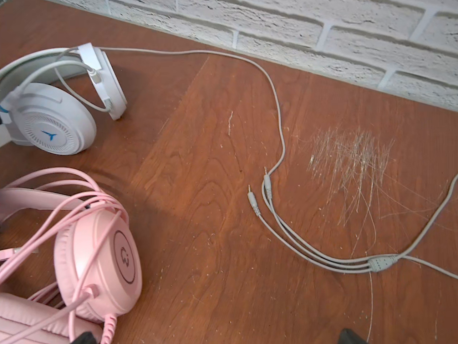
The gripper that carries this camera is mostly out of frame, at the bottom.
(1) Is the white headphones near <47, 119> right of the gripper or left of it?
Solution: left
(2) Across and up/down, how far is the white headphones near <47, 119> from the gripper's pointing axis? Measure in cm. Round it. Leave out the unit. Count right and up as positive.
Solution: [-20, 4]
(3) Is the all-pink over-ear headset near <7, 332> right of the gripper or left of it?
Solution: left
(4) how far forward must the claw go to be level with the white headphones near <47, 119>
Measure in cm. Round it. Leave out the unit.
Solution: 25
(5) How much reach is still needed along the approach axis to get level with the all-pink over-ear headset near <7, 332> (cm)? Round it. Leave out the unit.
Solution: 6
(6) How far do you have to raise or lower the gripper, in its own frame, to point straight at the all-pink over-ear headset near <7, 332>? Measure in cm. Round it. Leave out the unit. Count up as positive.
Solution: -8
